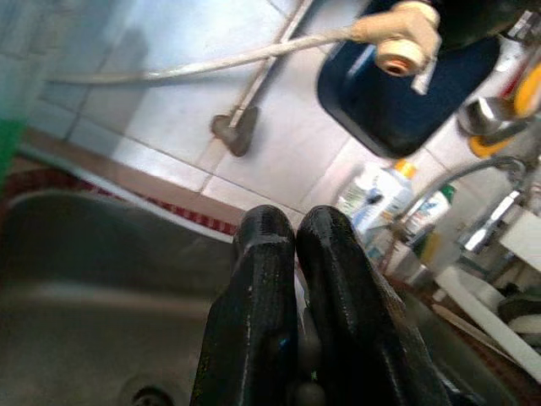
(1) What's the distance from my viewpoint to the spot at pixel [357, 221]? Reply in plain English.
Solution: The depth is 561 millimetres.
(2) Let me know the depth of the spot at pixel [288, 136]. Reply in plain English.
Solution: Looks like 537 millimetres.
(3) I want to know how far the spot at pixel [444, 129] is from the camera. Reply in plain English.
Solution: It's roughly 681 millimetres from the lens.
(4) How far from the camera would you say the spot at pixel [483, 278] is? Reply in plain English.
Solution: 1006 millimetres or so.
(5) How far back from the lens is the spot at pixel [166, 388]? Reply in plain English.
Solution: Roughly 403 millimetres from the viewpoint.
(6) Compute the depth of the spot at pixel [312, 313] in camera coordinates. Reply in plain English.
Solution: 74 millimetres or so.
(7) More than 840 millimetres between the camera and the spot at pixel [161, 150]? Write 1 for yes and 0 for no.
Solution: 0
